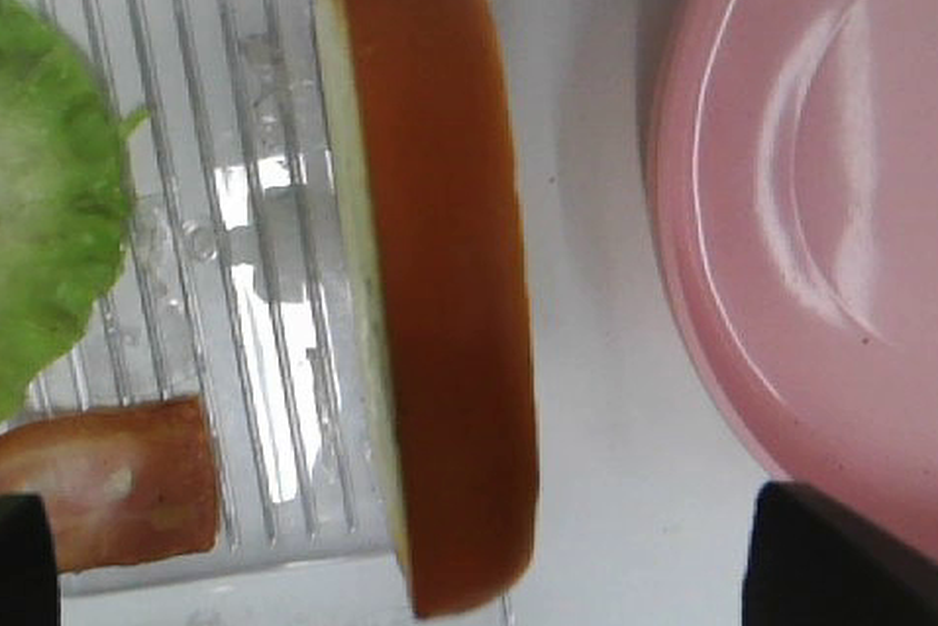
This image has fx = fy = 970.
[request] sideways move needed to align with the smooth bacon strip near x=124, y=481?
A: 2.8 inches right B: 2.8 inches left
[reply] B: 2.8 inches left
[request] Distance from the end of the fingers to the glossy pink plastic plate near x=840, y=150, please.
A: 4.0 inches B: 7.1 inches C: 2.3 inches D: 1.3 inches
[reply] B: 7.1 inches
